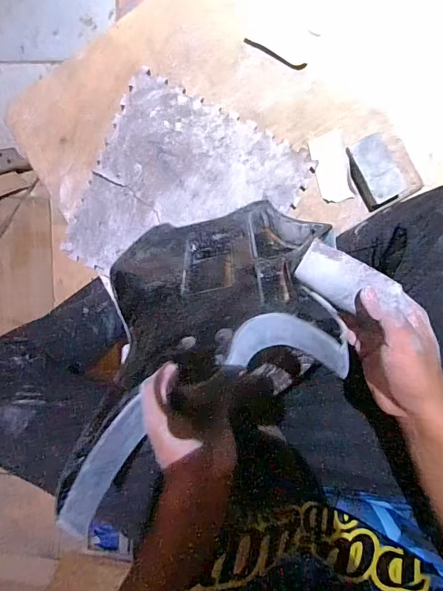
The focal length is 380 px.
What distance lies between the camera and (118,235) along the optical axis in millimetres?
608

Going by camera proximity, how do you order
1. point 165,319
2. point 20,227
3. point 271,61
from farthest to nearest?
point 20,227, point 271,61, point 165,319

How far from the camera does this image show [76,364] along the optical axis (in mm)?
549

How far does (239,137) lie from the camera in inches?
22.53

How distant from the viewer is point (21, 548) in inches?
49.60

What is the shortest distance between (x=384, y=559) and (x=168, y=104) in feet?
2.00

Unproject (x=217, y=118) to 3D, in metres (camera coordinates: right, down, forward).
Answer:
(-0.006, -0.263, 0.571)

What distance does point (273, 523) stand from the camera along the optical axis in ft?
1.24

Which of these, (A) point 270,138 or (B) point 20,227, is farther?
(B) point 20,227

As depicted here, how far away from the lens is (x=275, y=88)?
0.57 meters

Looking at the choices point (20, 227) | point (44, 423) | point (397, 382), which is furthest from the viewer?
point (20, 227)

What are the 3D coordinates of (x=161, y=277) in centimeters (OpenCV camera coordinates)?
(-7.3, -2.1, 46.1)

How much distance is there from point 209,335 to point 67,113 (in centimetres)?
45.3

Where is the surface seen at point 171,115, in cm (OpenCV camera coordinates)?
(-7.5, -27.1, 57.6)

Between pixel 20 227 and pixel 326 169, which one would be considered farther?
pixel 20 227

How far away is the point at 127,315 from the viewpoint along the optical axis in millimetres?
445

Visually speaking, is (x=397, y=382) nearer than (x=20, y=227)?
Yes

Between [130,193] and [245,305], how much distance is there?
0.32m

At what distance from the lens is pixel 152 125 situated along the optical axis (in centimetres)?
58.1

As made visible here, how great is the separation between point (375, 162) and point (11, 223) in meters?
0.93

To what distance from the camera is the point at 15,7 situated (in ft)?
3.15

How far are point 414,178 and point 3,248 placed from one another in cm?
100.2

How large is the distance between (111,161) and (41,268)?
22.60 inches
